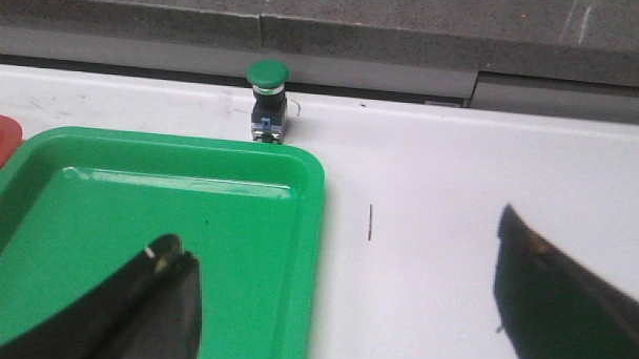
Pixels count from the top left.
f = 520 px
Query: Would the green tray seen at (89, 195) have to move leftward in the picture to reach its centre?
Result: No
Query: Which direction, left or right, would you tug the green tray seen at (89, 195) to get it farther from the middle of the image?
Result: Left
